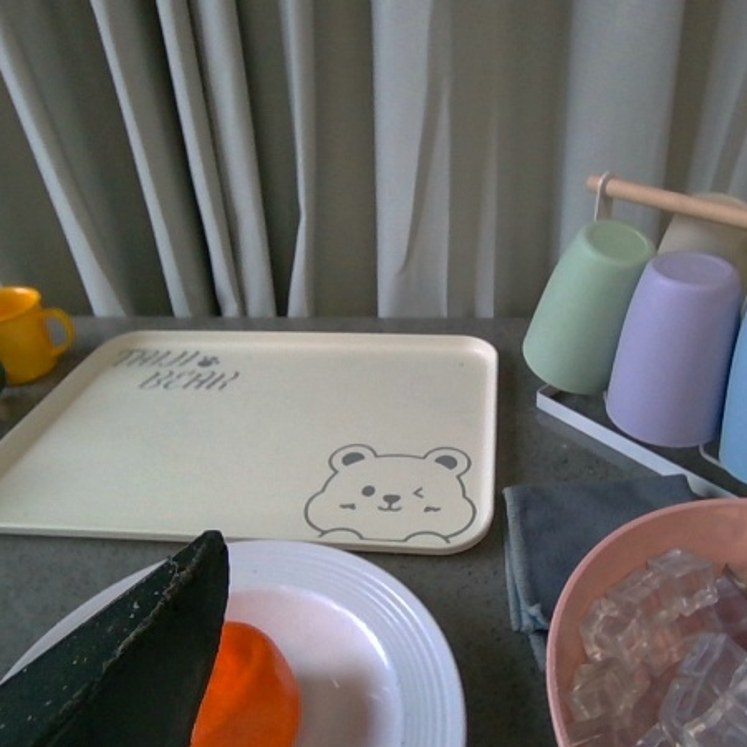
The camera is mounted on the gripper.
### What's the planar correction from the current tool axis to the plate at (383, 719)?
Left 38 millimetres, down 210 millimetres

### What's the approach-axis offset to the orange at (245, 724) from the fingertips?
~91 millimetres

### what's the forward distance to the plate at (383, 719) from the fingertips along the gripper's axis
~115 millimetres

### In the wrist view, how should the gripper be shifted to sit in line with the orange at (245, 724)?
Left 91 millimetres, down 179 millimetres

